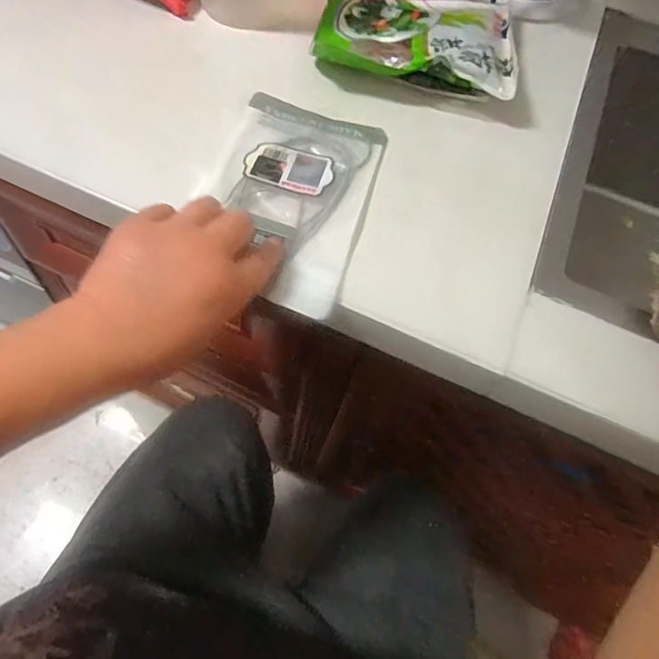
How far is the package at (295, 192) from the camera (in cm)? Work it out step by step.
Edge pixels: (338, 119), (276, 305)
Real size ≈ 16.0 cm
Size in the image = √((338 - 276)² + (305 - 119)²) = 196 px
Focal length ≈ 500 px
Depth = focal length × real size / size in the image = 500 × 16.0 / 196 = 40.8 cm
